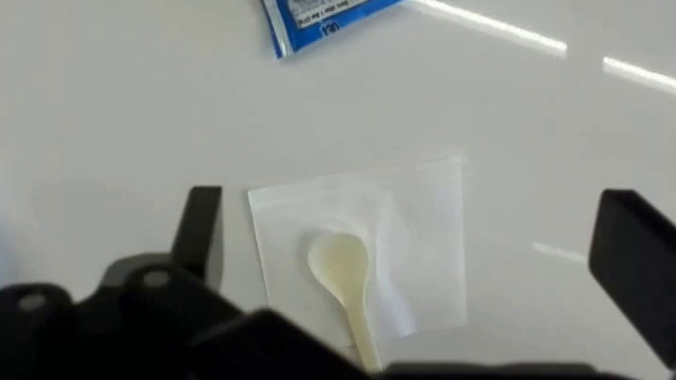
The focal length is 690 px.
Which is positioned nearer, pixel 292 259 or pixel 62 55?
pixel 62 55

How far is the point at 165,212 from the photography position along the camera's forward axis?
38.9 centimetres

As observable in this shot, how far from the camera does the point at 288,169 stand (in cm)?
38.7

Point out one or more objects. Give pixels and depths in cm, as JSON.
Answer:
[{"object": "white spoon", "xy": [341, 266], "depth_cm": 42.0}, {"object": "thin white paper towel", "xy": [425, 223], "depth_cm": 41.4}]

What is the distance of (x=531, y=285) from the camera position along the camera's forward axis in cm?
44.4

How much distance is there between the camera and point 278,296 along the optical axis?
42.4cm

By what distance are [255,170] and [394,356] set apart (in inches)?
6.31

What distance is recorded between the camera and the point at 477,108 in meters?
0.384

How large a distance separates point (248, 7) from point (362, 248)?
0.158 meters

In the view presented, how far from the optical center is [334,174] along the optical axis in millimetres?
392

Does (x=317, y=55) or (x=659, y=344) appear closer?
(x=659, y=344)

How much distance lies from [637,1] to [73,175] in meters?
0.315

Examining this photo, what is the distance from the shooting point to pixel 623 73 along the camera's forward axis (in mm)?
385

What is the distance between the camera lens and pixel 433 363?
0.463 m

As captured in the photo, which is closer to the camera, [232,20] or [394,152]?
[232,20]

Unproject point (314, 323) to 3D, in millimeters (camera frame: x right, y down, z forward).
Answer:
(-15, 83, 437)

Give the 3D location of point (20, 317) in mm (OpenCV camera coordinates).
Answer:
(-47, 19, 100)

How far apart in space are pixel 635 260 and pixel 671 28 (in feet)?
0.904
